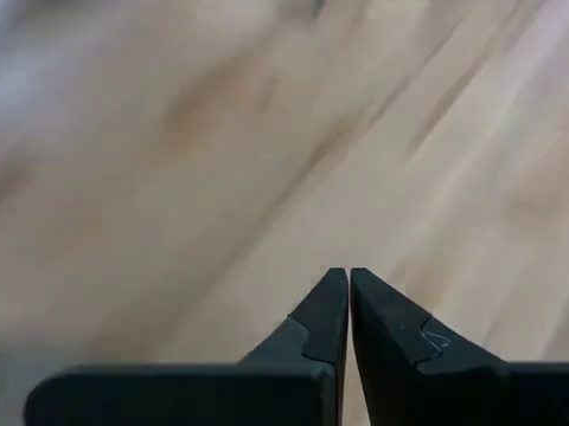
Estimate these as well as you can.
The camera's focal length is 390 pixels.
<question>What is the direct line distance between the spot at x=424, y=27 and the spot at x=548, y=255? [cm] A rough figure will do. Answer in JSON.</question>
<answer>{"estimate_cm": 24}</answer>
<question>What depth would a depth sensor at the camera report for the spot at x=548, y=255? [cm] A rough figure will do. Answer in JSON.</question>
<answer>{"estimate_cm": 31}</answer>
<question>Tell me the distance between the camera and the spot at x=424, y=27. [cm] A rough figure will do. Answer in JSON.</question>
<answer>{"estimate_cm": 37}</answer>
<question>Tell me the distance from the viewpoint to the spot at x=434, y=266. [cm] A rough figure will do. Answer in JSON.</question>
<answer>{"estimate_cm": 29}</answer>
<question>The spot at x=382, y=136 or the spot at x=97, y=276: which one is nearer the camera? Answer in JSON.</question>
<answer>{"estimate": "spot at x=97, y=276"}</answer>
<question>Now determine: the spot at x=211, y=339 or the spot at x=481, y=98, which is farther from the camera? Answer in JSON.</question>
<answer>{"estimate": "spot at x=481, y=98"}</answer>
